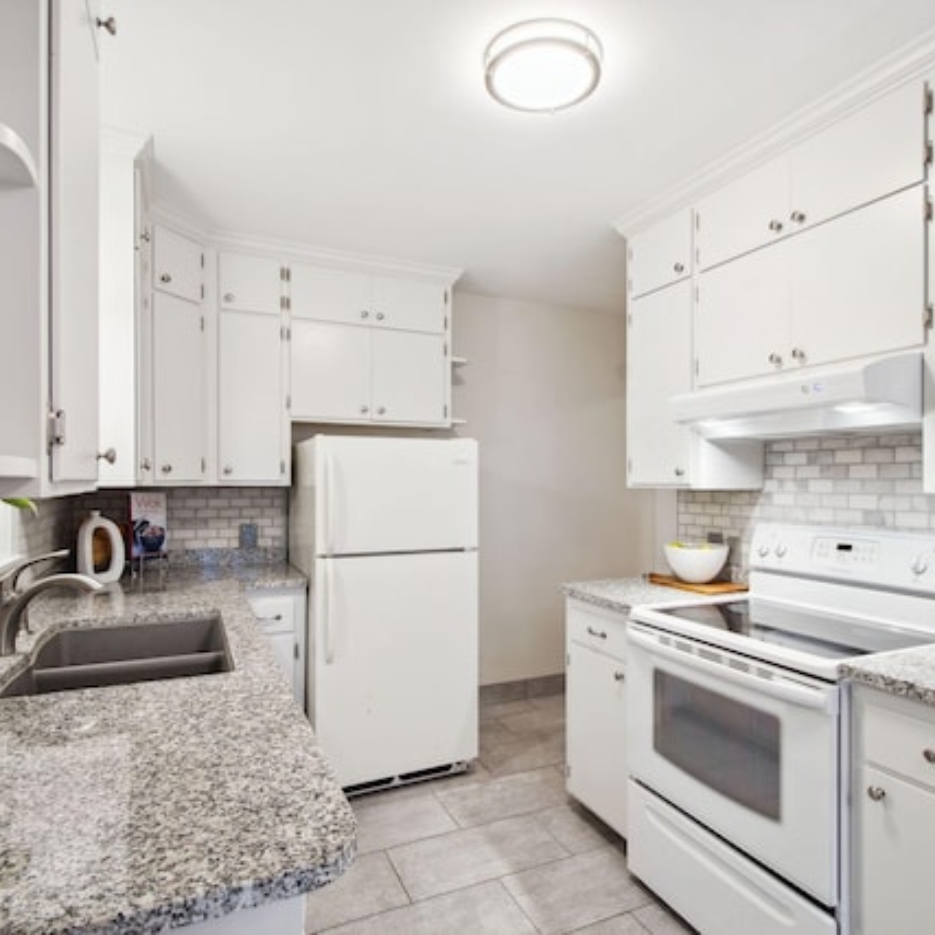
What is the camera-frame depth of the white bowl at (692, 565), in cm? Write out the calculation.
Edges: (665, 557), (728, 560)
Actual size parallel to the image plane ≈ 25.7 cm
Size in pixels = √((728 - 665)² + (560 - 557)²) = 63 px
Focal length ≈ 630 px
Depth = focal length · actual size / size in pixels = 630 · 25.7 / 63 = 257.0 cm
